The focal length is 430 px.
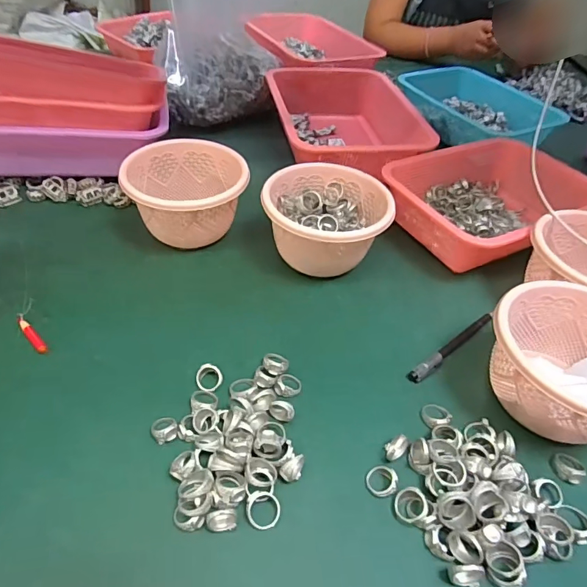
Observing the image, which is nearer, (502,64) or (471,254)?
(471,254)

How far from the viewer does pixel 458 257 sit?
0.55 m

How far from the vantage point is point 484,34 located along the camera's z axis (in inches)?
40.94

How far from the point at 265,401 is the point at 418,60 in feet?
3.51

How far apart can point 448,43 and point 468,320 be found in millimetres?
906

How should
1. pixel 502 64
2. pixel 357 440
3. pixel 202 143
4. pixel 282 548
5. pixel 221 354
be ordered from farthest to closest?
pixel 502 64
pixel 202 143
pixel 221 354
pixel 357 440
pixel 282 548

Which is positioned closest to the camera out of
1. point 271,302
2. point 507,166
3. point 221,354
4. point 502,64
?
point 221,354

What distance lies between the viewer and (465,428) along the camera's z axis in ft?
1.30

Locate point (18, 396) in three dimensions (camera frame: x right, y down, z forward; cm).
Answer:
(-24.5, 9.2, 37.5)

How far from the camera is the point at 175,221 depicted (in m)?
0.50

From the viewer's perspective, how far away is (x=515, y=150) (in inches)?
26.34

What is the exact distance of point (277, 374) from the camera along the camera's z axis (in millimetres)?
414

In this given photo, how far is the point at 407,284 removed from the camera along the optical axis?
536 mm

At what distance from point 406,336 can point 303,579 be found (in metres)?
0.25

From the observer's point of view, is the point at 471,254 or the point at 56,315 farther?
the point at 471,254

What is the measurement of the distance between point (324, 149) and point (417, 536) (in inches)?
23.47

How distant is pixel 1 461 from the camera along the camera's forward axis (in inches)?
13.12

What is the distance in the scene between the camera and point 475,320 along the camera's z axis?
487mm

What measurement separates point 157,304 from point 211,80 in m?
0.51

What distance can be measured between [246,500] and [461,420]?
0.21 metres

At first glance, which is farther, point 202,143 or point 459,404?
point 202,143

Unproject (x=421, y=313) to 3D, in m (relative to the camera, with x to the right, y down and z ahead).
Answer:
(0.144, 0.023, 0.496)

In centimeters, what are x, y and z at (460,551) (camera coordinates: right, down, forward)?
(12.1, 18.9, 31.8)
